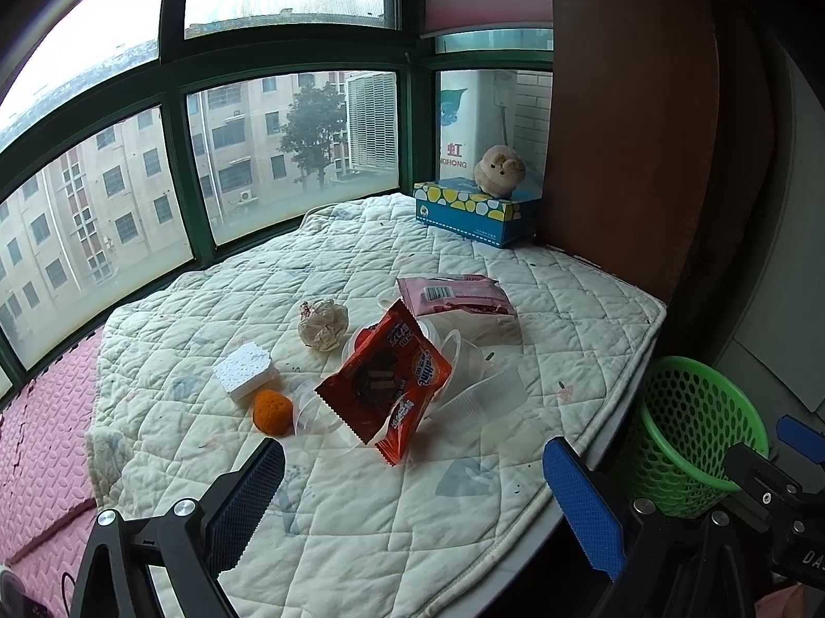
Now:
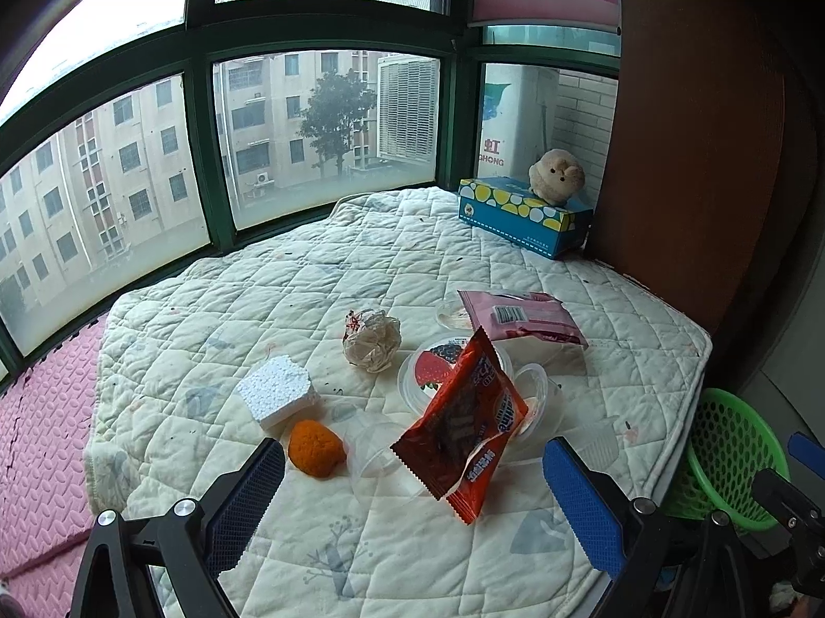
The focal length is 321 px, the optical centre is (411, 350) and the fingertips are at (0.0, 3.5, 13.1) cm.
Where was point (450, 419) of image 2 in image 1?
[366, 371]
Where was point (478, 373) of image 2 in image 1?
[394, 336]
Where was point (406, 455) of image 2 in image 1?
[330, 400]
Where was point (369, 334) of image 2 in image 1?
[318, 318]
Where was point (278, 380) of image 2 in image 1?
[246, 361]
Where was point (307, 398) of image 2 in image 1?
[267, 373]
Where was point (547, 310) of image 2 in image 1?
[475, 287]
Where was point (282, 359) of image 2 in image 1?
[250, 345]
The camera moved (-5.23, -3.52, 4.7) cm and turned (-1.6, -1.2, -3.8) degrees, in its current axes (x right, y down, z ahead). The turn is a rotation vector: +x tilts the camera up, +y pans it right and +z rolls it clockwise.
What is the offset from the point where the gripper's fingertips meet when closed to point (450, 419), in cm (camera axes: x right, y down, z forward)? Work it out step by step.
In image 1: (366, 371)
Lens distortion: small
With the camera's turn undone = (366, 371) rotated by (1.6, 1.2, 3.8) degrees = (372, 359)
Parallax in x = 372 - 450 = -78 px
Pixels from centre = 372 - 411 = -39 px
Depth = (focal length * move right - pixels from centre * move ahead) / parallax = (321 * (-5.23) - (-39) * 4.7) / (-78) = (-1678.83 - (-183.3)) / (-78) = -1495.53 / (-78) = 19.2 cm
Right of the camera = (x - centre x) * depth / focal length = (450 - 411) * 19.2 / 321 = 2.3 cm
Down from the camera = (y - centre y) * depth / focal length = (419 - 350) * 19.2 / 321 = 4.1 cm
Offset = (right, down, depth) - fingertips = (2.3, 4.1, 19.2) - (0.0, 3.5, 13.1) = (2.3, 0.6, 6.1) cm
Between the fingers? no
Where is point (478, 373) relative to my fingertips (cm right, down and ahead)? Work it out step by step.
In image 1: (394, 336)
Lens distortion: small
With the camera's turn undone = (394, 336) rotated by (1.6, 1.2, 3.8) degrees = (402, 326)
Parallax in x = 402 - 478 = -76 px
Pixels from centre = 402 - 411 = -9 px
Depth = (focal length * move right - pixels from centre * move ahead) / parallax = (321 * (-5.23) - (-9) * 4.7) / (-76) = (-1678.83 - (-42.3)) / (-76) = -1636.53 / (-76) = 21.5 cm
Right of the camera = (x - centre x) * depth / focal length = (478 - 411) * 21.5 / 321 = 4.5 cm
Down from the camera = (y - centre y) * depth / focal length = (373 - 350) * 21.5 / 321 = 1.5 cm
Offset = (right, down, depth) - fingertips = (4.5, 1.5, 21.5) - (0.0, 3.5, 13.1) = (4.5, -2.0, 8.4) cm
Between the fingers? no
